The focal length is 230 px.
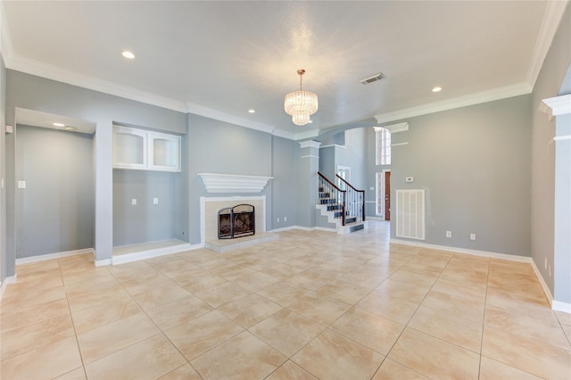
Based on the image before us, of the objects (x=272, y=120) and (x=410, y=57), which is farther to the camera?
(x=272, y=120)

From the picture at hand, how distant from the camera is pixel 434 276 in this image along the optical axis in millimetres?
3463

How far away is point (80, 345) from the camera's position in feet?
6.36

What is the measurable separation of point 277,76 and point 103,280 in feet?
13.4

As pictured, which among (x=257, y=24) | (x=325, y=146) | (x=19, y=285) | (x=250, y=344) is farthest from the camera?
(x=325, y=146)

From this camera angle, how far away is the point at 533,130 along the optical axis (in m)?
3.89

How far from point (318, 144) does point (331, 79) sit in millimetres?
3977

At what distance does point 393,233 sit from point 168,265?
16.2ft

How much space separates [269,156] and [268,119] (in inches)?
44.5

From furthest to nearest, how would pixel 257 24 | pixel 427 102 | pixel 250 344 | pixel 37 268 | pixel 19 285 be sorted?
pixel 427 102 → pixel 37 268 → pixel 19 285 → pixel 257 24 → pixel 250 344

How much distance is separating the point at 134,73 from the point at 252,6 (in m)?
2.47

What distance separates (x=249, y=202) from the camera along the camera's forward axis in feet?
20.5

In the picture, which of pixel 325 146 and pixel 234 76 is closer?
pixel 234 76

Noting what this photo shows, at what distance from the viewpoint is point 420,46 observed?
2982 mm

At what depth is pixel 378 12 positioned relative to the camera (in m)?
2.40

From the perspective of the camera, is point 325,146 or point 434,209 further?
point 325,146

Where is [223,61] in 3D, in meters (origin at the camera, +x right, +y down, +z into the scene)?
(-0.91, -1.87, 3.36)

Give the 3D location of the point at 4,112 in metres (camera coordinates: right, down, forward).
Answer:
(-3.85, -1.06, 3.15)

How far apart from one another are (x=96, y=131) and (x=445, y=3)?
17.1ft

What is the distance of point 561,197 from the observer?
2.51 meters

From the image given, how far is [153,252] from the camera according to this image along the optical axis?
452 cm

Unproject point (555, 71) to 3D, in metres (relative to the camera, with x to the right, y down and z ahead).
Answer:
(3.07, -1.34, 2.61)

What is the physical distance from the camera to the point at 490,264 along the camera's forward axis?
3.99 meters
